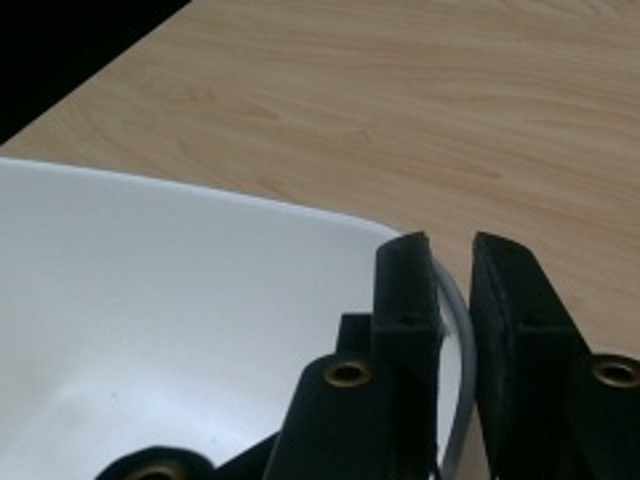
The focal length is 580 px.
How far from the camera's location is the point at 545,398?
2.84 inches

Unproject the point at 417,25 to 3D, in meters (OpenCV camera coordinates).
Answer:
(0.076, -0.166, 0.447)

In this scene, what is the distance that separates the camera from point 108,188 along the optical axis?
193mm

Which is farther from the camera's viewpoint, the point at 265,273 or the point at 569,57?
the point at 569,57

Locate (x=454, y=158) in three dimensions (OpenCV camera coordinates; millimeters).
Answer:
(80, -48, 336)

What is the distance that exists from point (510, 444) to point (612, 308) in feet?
0.645

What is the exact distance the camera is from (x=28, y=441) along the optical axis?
275 mm

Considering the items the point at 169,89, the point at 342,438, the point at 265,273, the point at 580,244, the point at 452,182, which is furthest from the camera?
the point at 169,89

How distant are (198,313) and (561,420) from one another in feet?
0.549

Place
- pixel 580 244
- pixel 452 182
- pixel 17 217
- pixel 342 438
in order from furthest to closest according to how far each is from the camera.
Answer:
1. pixel 452 182
2. pixel 580 244
3. pixel 17 217
4. pixel 342 438

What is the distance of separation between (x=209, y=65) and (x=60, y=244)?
1.031 ft

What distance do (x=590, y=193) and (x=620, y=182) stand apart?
0.016 metres

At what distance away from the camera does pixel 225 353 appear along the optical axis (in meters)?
0.230

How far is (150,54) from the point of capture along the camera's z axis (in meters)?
0.559

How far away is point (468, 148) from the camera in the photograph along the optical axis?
339mm

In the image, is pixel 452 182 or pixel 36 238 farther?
pixel 452 182

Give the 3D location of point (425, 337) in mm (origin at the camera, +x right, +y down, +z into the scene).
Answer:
(14, 13, 74)

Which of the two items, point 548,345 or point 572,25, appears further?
point 572,25

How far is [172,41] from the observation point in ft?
1.854

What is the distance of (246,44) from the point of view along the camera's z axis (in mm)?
513

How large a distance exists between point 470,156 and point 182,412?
207mm

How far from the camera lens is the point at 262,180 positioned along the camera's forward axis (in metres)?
0.381

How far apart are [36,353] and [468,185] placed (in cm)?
22.8
